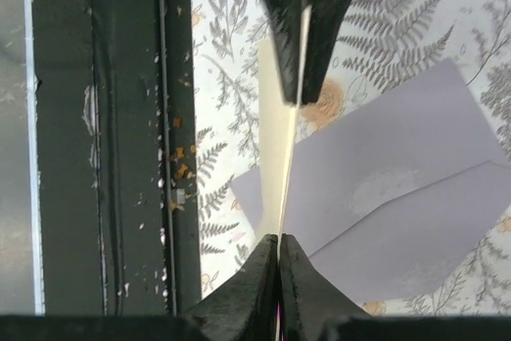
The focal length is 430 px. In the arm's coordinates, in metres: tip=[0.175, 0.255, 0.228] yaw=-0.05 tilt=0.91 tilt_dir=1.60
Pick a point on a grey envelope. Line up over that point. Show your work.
Grey envelope: at (405, 186)
Spot straight below the gripper: (307, 219)
Gap right in the picture ≈ 0.085 m
Gap up in the picture ≈ 0.028 m
Picture right, in the arm's axes = (cos(yaw), sin(yaw)) = (cos(-0.05), sin(-0.05)) = (0.999, -0.050)
Picture up, in the arm's axes = (-sin(yaw), cos(yaw)) = (0.050, 0.999)
Move = gap right · picture right + gap up · picture up = 0.085 · (0.999, -0.050) + 0.028 · (0.050, 0.999) = (0.086, 0.024) m
Target = tip + move = (0.175, 0.255) + (0.086, 0.024) = (0.261, 0.279) m
Distance to move = √(0.086² + 0.024²) = 0.089 m
Lined up to begin with (within 0.02 m)? 0.089 ≥ 0.02, so no
